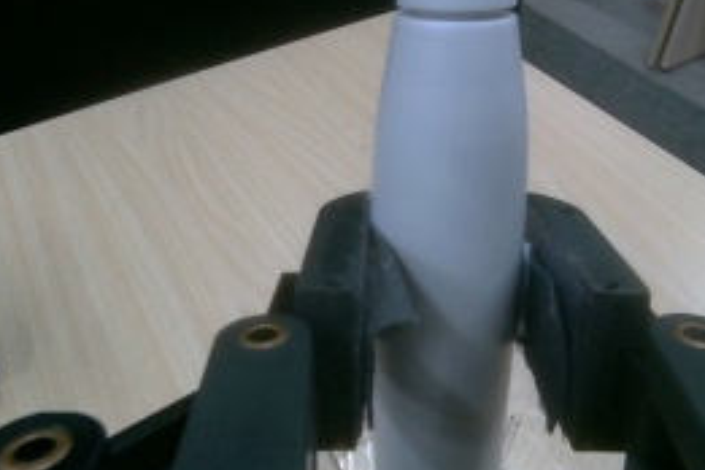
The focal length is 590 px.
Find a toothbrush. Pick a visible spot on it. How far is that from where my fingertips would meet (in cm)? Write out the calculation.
Where the fingertips would meet: at (437, 233), depth ≈ 11.2 cm
Toothbrush: at (449, 147), depth ≈ 8.3 cm
Ahead = object depth - fingertip depth = 8.3 - 11.2 = -2.9 cm
Right of the fingertips ≈ -0.1 cm
Down from the fingertips ≈ -1.4 cm
Straight-line distance = sqrt(ahead^2 + right^2 + down^2) = sqrt((-2.9)^2 + (-0.1)^2 + (-1.4)^2) = 3.2 cm
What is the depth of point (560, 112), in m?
0.530
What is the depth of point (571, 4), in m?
2.025
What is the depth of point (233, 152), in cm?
49.0
